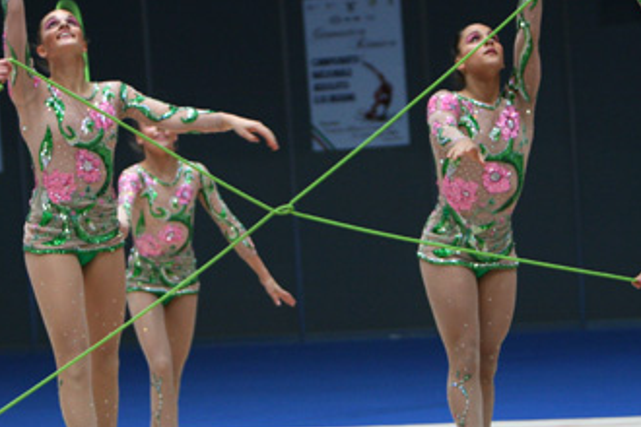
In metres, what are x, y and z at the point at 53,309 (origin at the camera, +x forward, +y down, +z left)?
(5.18, 0.33, 0.93)

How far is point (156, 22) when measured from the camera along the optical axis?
13368 mm

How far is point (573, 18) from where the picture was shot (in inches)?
505

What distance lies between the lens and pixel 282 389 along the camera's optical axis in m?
9.93

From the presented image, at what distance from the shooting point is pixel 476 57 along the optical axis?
5370 millimetres

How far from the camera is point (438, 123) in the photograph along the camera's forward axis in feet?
17.2

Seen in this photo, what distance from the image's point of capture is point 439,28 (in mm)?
12973

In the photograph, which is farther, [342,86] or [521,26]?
[342,86]

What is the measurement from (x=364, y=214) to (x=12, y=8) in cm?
808

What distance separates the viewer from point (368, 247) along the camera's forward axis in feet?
42.8

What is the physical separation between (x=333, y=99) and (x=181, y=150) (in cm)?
139

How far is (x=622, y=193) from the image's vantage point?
12755 mm

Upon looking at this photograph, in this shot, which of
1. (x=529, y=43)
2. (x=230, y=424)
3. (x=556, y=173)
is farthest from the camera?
(x=556, y=173)

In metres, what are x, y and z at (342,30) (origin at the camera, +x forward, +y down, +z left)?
(13.06, -1.58, -0.19)

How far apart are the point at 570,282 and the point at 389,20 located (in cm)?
271

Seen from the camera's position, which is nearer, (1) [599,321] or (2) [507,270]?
(2) [507,270]

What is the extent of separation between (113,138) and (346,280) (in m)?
7.82

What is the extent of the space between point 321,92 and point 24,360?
3.47 metres

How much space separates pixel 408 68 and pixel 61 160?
7.97 meters

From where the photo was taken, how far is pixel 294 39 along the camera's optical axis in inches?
519

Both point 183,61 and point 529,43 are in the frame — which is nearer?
point 529,43

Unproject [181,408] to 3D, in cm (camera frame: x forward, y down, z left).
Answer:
(926, 121, 86)

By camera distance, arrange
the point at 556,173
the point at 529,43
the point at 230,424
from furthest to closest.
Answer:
the point at 556,173
the point at 230,424
the point at 529,43
